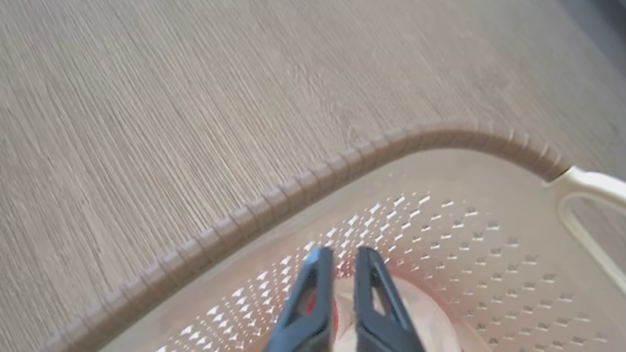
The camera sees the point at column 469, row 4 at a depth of 42 centimetres.
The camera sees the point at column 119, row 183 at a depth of 32 centimetres.
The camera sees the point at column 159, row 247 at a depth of 30 centimetres.
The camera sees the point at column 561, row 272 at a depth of 21 centimetres.
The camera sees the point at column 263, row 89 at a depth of 36 centimetres.
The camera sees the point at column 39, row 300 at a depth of 28 centimetres.
